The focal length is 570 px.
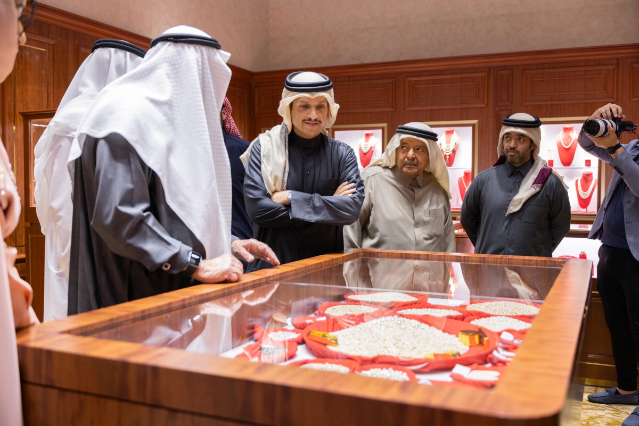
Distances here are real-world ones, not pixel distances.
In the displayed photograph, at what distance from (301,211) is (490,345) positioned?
1448 mm

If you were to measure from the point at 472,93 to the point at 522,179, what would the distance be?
296 centimetres

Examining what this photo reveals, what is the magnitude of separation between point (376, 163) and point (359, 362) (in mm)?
2570

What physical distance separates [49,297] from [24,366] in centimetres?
151

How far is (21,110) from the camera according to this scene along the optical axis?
4.52 meters

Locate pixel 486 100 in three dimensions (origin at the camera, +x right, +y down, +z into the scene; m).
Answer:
(1.84, -1.24, 6.25)

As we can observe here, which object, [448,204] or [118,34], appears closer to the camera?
[448,204]

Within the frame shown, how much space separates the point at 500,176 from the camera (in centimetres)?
362

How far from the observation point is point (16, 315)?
1.06 meters

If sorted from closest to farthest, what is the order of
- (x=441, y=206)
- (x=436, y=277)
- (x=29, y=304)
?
1. (x=29, y=304)
2. (x=436, y=277)
3. (x=441, y=206)

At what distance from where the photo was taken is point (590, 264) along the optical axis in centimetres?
213

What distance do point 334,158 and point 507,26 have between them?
4754 mm

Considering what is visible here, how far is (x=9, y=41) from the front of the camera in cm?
101

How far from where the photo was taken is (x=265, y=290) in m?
1.60

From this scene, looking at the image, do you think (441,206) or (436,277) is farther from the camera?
(441,206)

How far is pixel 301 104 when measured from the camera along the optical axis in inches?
107

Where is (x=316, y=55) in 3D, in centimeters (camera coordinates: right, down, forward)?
(-5, -206, 744)

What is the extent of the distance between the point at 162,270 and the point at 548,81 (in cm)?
547

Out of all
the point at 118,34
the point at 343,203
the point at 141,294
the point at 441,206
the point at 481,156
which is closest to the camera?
the point at 141,294

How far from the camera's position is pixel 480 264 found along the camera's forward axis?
227 centimetres

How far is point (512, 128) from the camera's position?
143 inches

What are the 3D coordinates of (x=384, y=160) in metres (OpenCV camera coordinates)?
(0.39, -0.32, 3.40)
